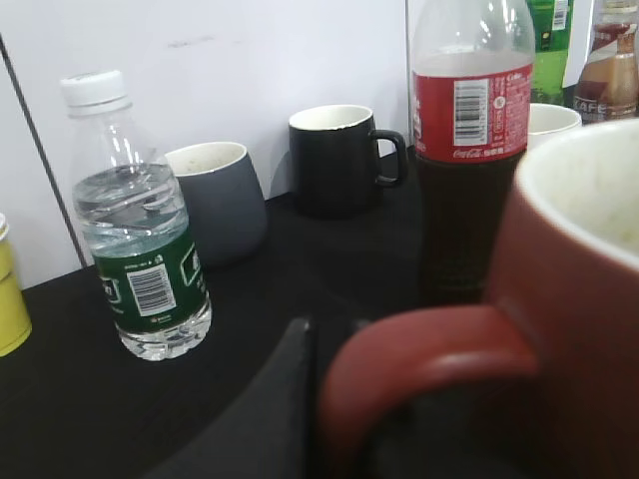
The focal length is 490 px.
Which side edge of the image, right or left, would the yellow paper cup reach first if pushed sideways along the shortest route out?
Left.
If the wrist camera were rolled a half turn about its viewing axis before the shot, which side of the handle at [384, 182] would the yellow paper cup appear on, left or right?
Right.
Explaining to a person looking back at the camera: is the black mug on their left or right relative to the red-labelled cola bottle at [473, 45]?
Right.
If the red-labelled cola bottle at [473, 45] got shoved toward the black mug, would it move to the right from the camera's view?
No.
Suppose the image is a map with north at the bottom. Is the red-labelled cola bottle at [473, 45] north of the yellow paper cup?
No.
